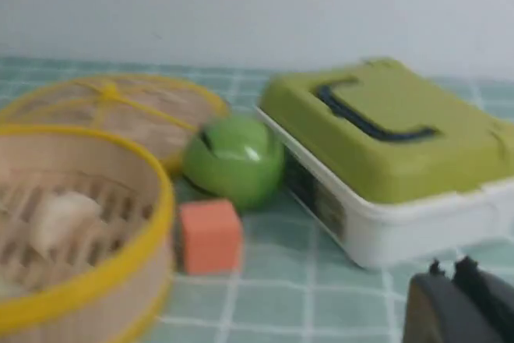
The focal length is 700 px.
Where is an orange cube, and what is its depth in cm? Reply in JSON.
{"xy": [210, 221], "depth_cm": 44.3}
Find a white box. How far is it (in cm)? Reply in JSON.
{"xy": [387, 235], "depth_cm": 42.7}
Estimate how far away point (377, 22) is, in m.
0.72
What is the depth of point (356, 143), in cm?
42.5
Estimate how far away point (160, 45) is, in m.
0.79
